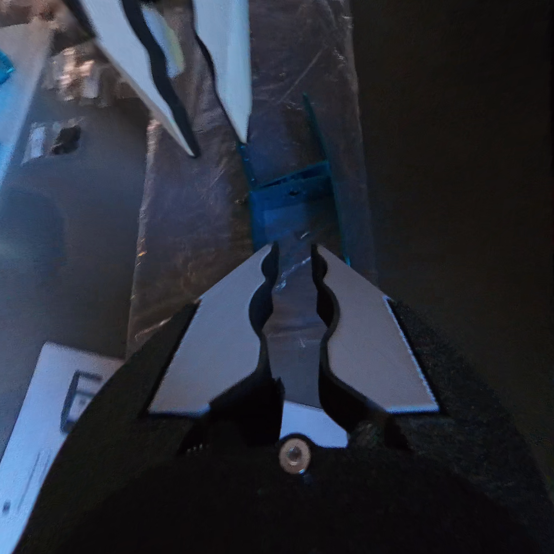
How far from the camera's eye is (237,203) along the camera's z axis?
0.697 ft

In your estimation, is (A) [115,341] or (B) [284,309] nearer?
(B) [284,309]

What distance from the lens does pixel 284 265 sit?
193mm

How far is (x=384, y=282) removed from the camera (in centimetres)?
17.4

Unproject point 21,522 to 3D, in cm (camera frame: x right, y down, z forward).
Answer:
(-16.2, 15.7, 19.7)

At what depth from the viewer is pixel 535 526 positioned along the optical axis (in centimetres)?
4.4

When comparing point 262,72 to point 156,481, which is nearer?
point 156,481

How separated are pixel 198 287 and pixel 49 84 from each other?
0.271 m

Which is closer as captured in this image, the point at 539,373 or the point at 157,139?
the point at 539,373

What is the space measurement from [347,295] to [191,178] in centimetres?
18.1

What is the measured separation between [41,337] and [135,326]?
0.079 meters

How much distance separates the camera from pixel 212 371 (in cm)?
7.3

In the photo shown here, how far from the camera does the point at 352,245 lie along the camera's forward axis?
18.4cm

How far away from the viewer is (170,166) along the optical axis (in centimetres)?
23.6

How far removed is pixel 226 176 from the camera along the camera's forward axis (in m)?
0.220

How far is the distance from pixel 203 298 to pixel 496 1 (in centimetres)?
30.2

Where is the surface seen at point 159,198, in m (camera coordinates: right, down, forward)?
(-0.091, -0.062, 0.231)
